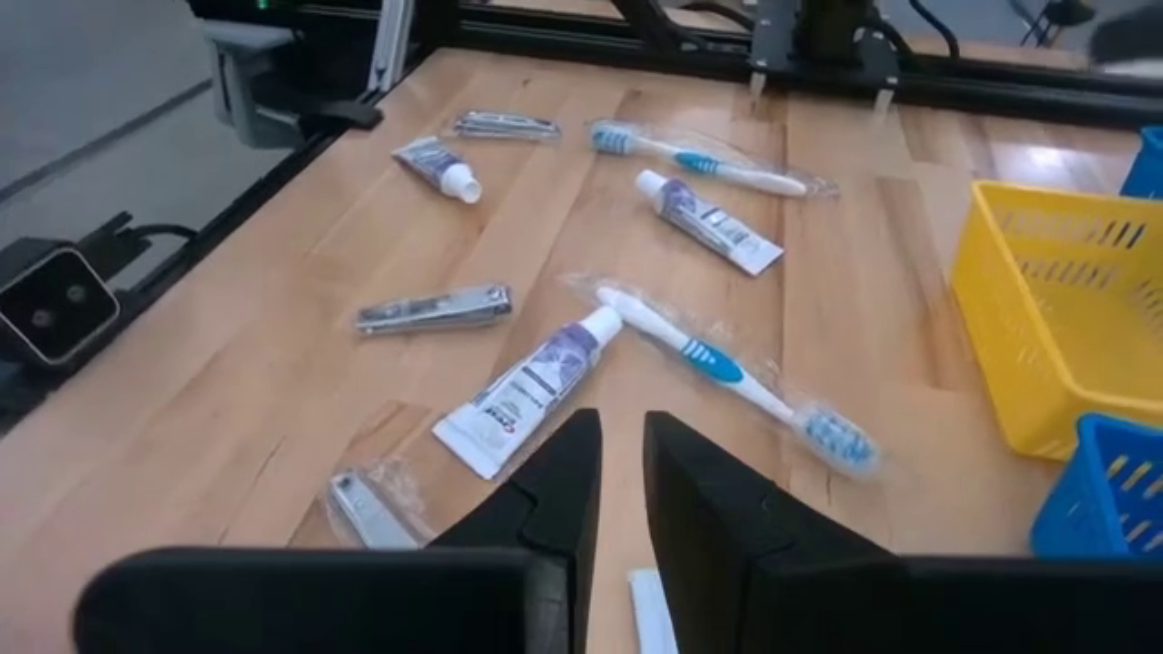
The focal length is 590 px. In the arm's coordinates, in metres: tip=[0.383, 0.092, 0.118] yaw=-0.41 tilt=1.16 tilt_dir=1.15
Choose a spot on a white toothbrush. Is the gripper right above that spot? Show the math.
White toothbrush: at (736, 373)
Going straight down, the gripper lands: below the image
Gap right in the image ≈ 0.069 m
Gap up in the image ≈ 0.120 m
Image right, in the arm's axes = (cos(yaw), sin(yaw)) = (cos(-0.41), sin(-0.41)) = (0.917, -0.399)
Image up, in the arm's axes = (-sin(yaw), cos(yaw)) = (0.399, 0.917)
Move = gap right * image right + gap up * image up = 0.069 * (0.917, -0.399) + 0.120 * (0.399, 0.917) = (0.111, 0.083) m
New position = tip + move = (0.383, 0.092) + (0.111, 0.083) = (0.494, 0.175) m
Length of the move = sqrt(0.111^2 + 0.083^2) = 0.139 m
Lined up (within 0.02 m)? 0.139 >= 0.02, so no
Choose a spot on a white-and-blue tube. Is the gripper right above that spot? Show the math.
White-and-blue tube: at (531, 386)
Going straight down, the gripper lands: below the image
Gap right in the image ≈ -0.028 m
Gap up in the image ≈ 0.109 m
Image right, in the arm's axes = (cos(yaw), sin(yaw)) = (cos(-0.41), sin(-0.41)) = (0.917, -0.399)
Image up, in the arm's axes = (-sin(yaw), cos(yaw)) = (0.399, 0.917)
Move = gap right * image right + gap up * image up = -0.028 * (0.917, -0.399) + 0.109 * (0.399, 0.917) = (0.018, 0.111) m
New position = tip + move = (0.383, 0.092) + (0.018, 0.111) = (0.401, 0.203) m
Length of the move = sqrt(0.018^2 + 0.111^2) = 0.112 m
Lined up (within 0.02 m)? 0.112 >= 0.02, so no
